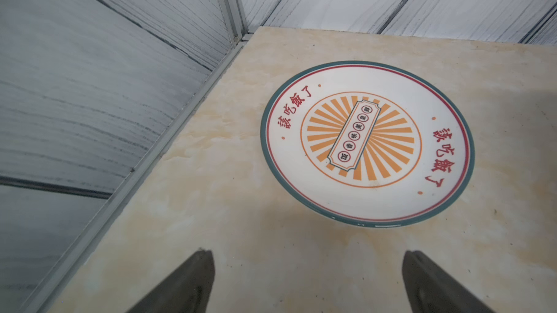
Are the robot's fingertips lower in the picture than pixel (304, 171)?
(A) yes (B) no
(A)
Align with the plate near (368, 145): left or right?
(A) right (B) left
(A)
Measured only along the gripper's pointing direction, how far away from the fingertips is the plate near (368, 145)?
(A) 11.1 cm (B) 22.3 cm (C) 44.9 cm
(A)
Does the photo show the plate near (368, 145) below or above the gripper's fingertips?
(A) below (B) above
(B)
